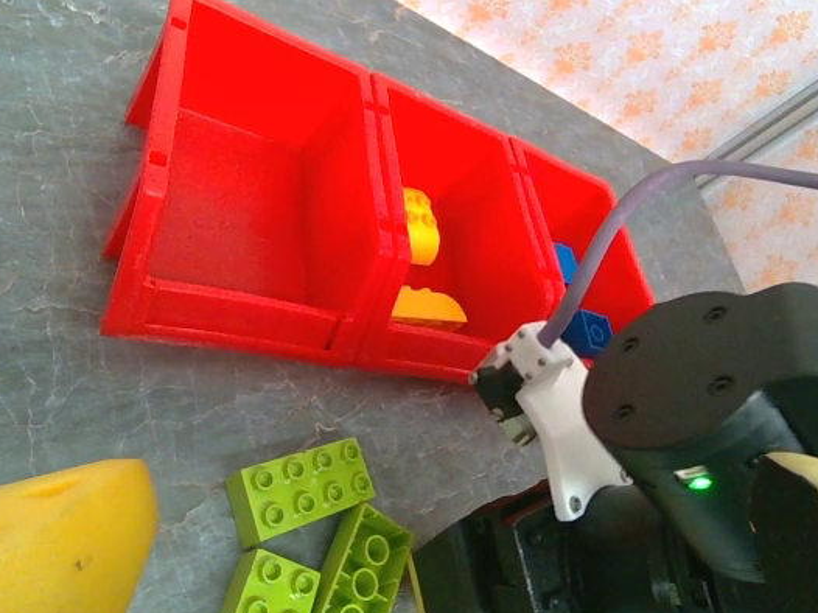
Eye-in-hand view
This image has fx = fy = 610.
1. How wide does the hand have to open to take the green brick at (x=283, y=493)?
3 centimeters
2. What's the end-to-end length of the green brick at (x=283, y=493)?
6 centimeters
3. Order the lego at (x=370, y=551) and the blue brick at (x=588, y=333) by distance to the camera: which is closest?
the lego
